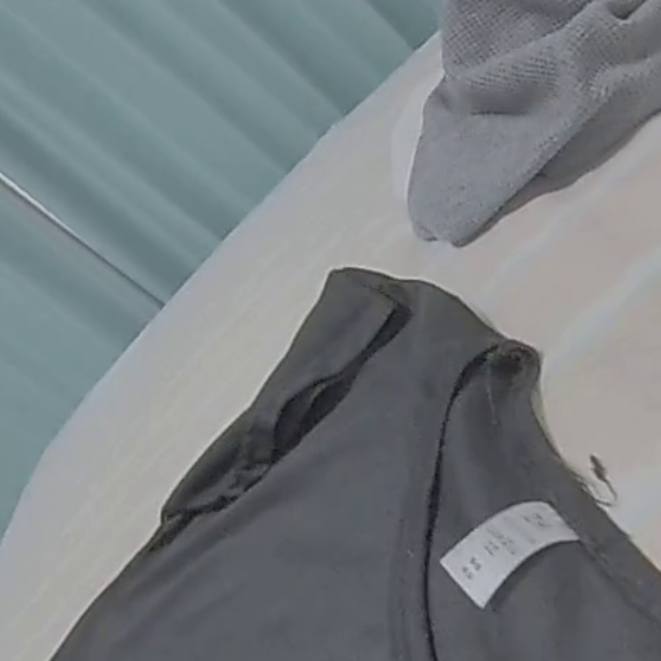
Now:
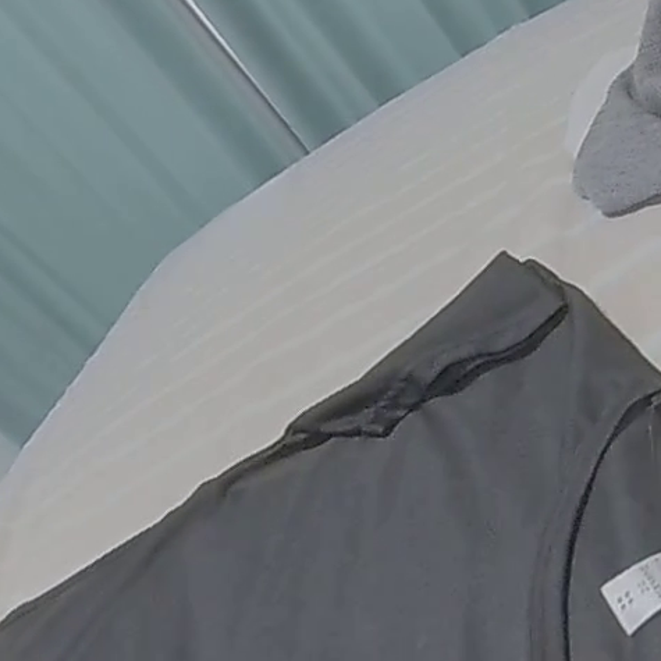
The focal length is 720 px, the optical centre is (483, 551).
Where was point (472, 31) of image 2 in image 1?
[295, 142]
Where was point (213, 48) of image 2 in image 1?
[46, 226]
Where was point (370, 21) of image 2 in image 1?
[194, 161]
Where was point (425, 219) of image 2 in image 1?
[269, 324]
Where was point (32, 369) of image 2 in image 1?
out of view
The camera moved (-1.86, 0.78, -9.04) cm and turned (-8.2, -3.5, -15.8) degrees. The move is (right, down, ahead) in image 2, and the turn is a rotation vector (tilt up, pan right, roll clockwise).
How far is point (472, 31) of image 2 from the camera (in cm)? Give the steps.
Same point in image 1: (295, 142)
Lens distortion: too large to triangulate
Estimated depth ≈ 130.3 cm
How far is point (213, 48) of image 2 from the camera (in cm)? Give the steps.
Same point in image 1: (46, 226)
Lens distortion: too large to triangulate
Estimated depth ≈ 135.5 cm
